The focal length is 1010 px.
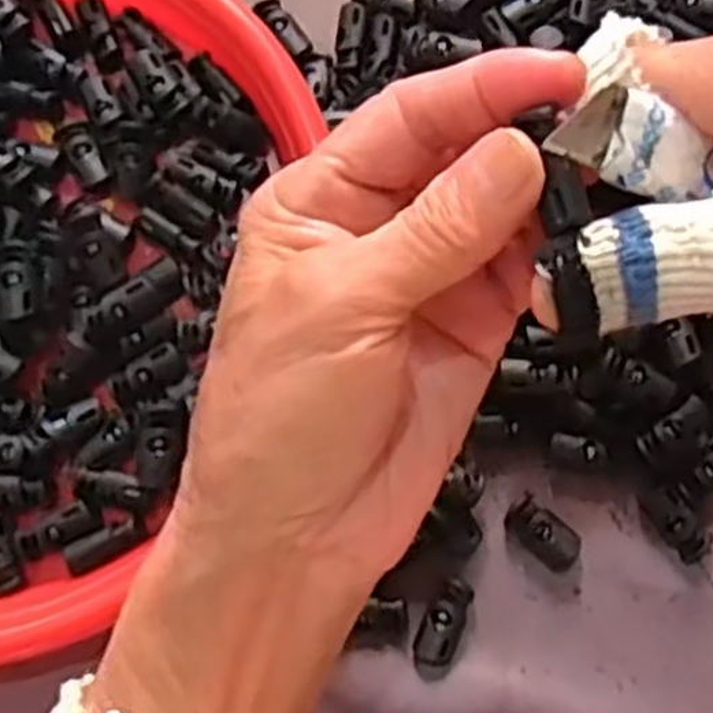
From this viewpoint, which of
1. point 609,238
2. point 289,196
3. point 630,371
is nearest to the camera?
point 609,238

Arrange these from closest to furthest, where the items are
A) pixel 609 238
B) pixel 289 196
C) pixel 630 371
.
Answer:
1. pixel 609 238
2. pixel 289 196
3. pixel 630 371

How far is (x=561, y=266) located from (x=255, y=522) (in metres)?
0.083

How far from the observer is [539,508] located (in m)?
0.357

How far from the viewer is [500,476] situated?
36.5 cm

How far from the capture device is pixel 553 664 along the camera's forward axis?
1.172 feet

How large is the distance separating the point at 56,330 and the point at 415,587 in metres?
0.157

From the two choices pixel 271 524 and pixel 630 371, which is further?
pixel 630 371

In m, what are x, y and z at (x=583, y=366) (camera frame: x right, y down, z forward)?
(0.079, 0.003, 0.347)

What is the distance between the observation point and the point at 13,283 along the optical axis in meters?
0.364

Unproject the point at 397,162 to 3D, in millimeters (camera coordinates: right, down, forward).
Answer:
(9, -43, 222)

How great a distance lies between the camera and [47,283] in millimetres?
371

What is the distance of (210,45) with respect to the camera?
0.377 metres

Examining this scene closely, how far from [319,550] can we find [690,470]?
0.173m

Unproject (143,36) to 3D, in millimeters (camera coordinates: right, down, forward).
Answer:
(-80, -122, 382)

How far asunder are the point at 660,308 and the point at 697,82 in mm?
48

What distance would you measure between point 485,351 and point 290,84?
0.513 feet

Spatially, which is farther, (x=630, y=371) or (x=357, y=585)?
(x=630, y=371)

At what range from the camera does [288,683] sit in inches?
9.53

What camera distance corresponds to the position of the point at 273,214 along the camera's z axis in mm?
227

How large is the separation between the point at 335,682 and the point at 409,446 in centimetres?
15.8

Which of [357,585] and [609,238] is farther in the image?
[357,585]

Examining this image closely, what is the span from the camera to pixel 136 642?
238mm
